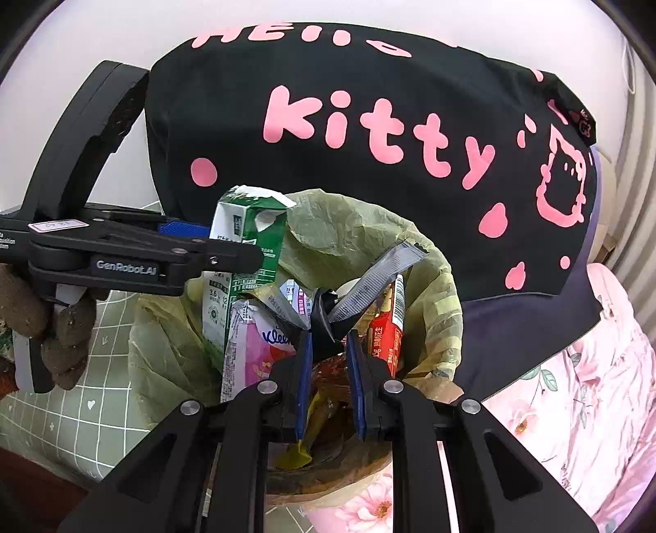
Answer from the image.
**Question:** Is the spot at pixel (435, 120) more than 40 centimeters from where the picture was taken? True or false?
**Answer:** false

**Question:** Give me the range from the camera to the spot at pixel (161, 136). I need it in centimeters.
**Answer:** about 23.2 centimeters

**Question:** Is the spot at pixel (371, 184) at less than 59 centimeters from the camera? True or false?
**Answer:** true

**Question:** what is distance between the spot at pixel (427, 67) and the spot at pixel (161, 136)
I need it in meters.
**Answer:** about 0.335 meters

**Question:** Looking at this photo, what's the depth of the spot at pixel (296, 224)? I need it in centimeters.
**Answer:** about 20.8 centimeters

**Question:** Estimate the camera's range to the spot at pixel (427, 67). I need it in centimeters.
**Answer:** about 20.7 centimeters

